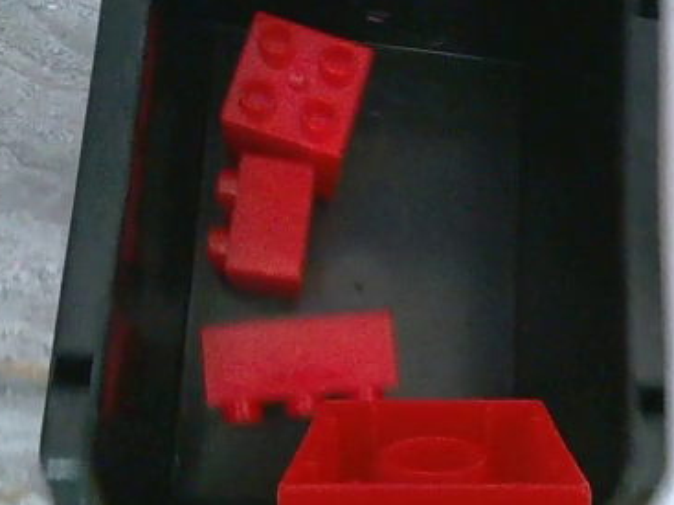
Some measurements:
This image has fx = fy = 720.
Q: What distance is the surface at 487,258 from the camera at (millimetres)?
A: 222 mm.
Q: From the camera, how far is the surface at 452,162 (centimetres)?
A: 22.9 cm.
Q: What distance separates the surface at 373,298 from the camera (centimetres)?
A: 21.8 cm.
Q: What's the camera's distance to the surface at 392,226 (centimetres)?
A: 22.3 cm.
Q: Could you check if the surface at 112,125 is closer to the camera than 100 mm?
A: No.
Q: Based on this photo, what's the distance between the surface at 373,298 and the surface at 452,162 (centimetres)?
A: 5.1 cm.
